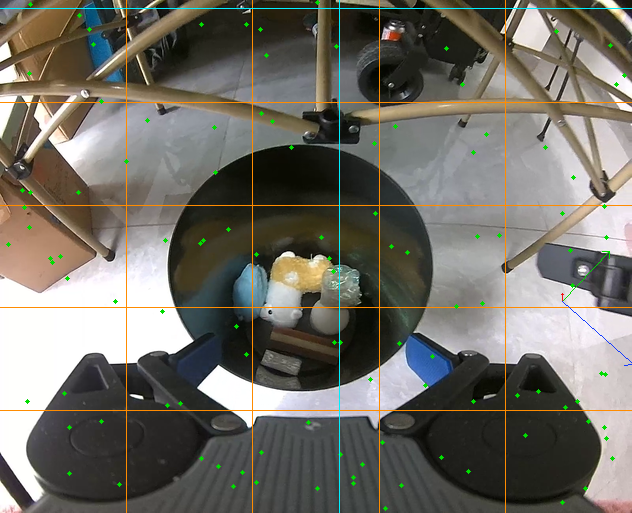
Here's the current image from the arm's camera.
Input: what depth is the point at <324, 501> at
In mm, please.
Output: 38
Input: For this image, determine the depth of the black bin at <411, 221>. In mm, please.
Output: 257
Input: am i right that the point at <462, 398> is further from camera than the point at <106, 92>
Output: no
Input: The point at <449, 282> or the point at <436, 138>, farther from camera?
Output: point at <436, 138>
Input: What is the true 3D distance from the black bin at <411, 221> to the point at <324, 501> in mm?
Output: 248
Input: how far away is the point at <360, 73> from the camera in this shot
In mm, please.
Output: 590
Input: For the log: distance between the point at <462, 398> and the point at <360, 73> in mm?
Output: 717
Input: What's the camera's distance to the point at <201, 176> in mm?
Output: 574
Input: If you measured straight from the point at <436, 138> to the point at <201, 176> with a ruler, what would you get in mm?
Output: 569
